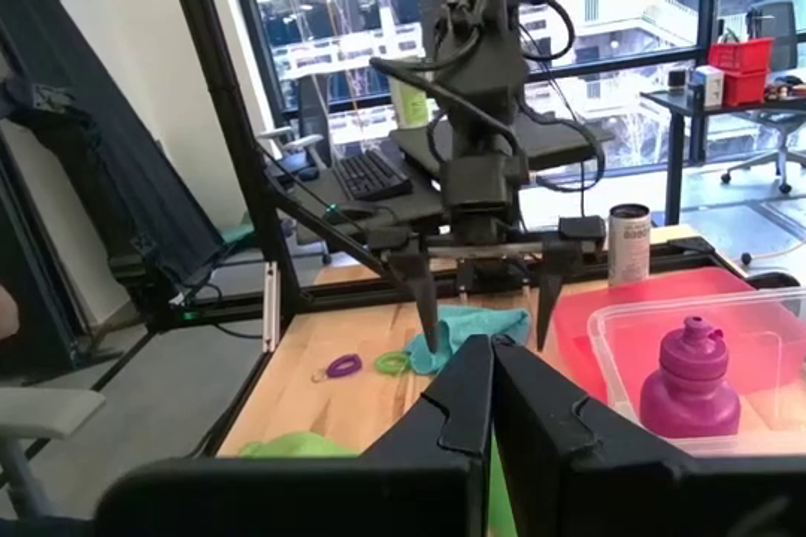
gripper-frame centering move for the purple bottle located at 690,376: right by 16 centimetres / down by 13 centimetres
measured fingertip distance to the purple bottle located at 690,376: 28 centimetres
